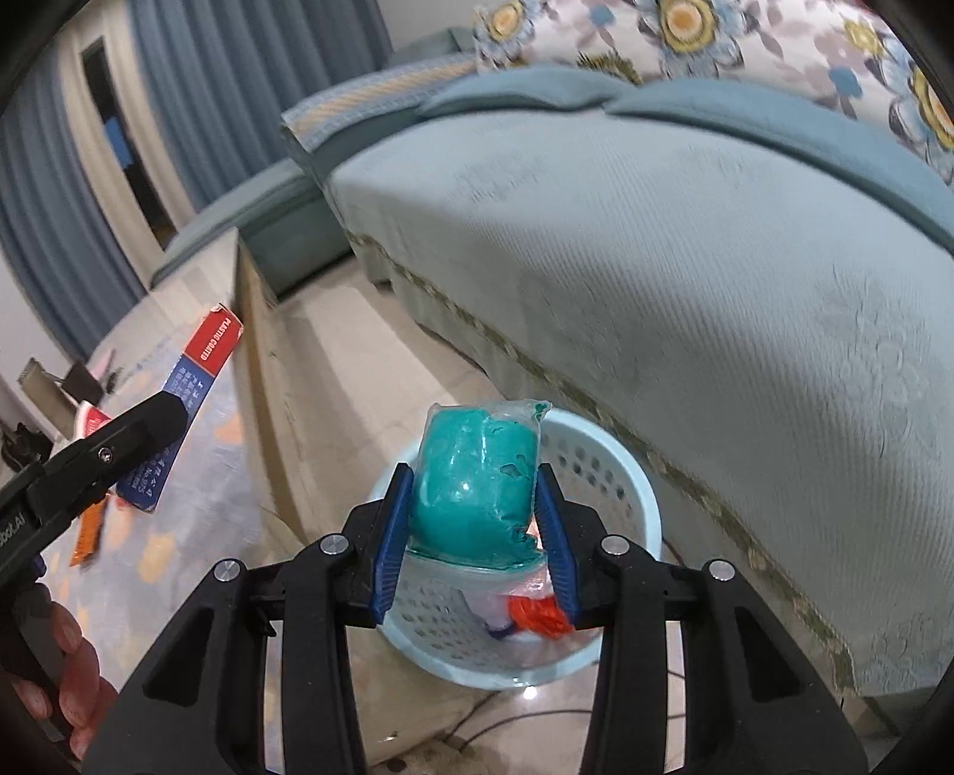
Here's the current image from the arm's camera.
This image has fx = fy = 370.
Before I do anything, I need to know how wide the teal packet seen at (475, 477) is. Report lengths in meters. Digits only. 0.036
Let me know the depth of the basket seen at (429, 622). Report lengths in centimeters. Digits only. 32.1
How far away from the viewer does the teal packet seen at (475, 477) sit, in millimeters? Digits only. 105
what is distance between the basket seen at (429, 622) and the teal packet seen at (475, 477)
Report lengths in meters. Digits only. 0.310
